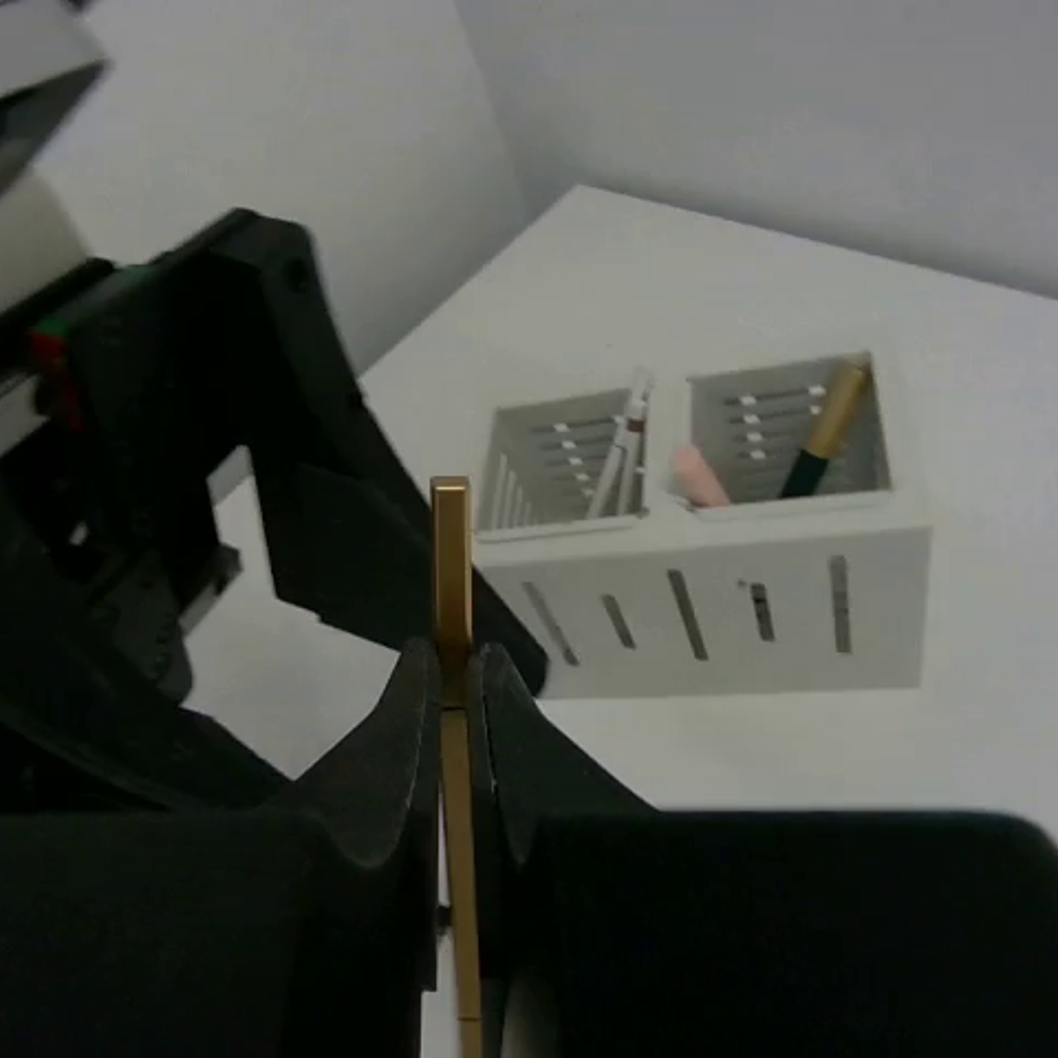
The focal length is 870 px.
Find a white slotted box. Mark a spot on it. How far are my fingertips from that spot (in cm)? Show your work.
Where the fingertips would meet: at (456, 666), depth ≈ 14.9 cm
White slotted box: at (768, 594), depth ≈ 35.3 cm
Forward = object depth − fingertip depth = 35.3 − 14.9 = 20.4 cm
Right of the fingertips ≈ 12.3 cm
Down from the fingertips ≈ 0.1 cm
Total distance = √(forward² + right² + down²) = √(20.4² + 12.3² + 0.1²) = 23.8 cm
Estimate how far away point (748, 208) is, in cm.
64.1
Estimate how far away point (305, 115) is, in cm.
68.8
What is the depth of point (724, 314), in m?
0.591
